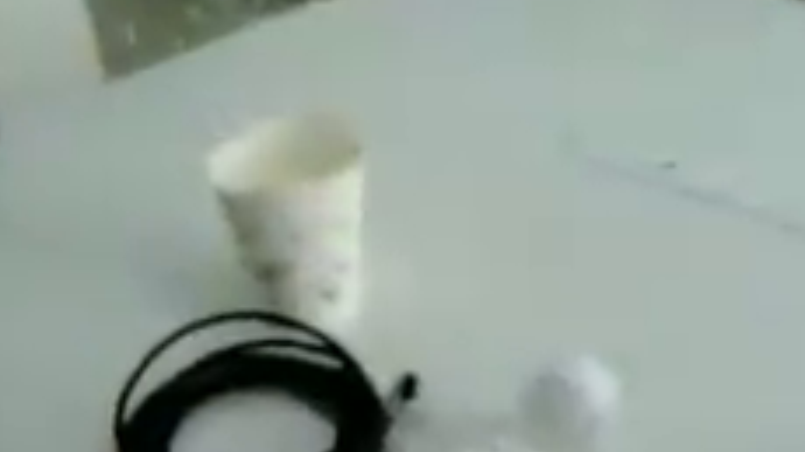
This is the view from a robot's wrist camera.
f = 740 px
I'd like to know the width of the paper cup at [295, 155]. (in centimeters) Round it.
Roughly 6 centimeters.
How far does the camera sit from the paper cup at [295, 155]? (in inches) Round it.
Somewhere near 14 inches.
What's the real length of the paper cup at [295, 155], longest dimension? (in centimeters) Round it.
Estimated 9 centimeters.
